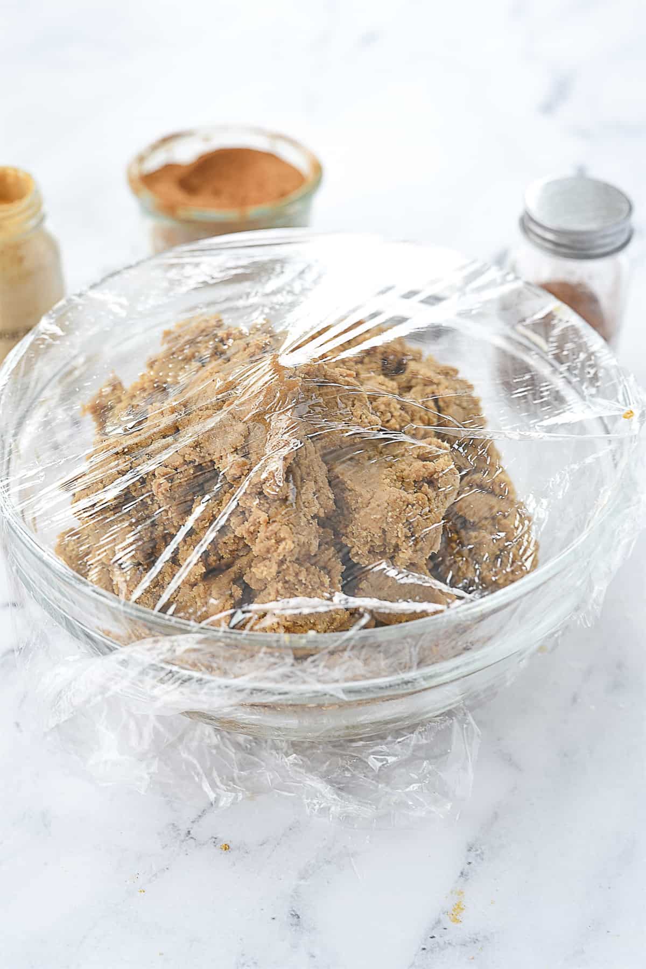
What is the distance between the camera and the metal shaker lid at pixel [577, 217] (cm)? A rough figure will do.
Looks like 69 centimetres.
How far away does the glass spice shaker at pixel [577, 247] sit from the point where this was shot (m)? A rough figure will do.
Close to 0.69 metres.
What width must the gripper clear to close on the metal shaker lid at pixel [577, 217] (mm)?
Roughly 46 millimetres.
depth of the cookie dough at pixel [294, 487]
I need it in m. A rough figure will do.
Approximately 0.54 metres.
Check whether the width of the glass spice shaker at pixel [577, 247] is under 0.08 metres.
Yes.
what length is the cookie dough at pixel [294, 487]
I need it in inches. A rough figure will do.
Estimated 6 inches.
